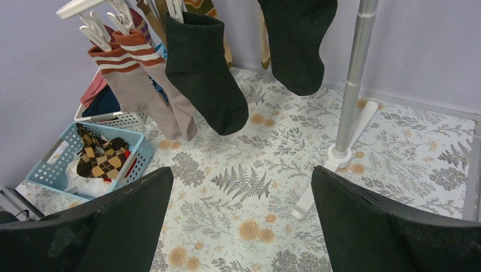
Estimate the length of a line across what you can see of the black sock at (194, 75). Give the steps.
Actual size: about 9.1 cm
Opposite edges: (171, 82), (226, 66)
Size in pixels = sqrt((226 - 171)^2 + (82 - 66)^2) = 57 px
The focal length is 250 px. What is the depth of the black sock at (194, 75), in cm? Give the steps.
Depth = focal length * actual size / size in pixels = 250 * 9.1 / 57 = 39.9 cm
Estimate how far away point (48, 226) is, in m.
0.056
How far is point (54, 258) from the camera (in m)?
0.058
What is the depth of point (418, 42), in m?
0.543
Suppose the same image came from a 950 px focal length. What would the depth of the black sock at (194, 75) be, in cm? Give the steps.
Depth = focal length * actual size / size in pixels = 950 * 9.1 / 57 = 151.7 cm
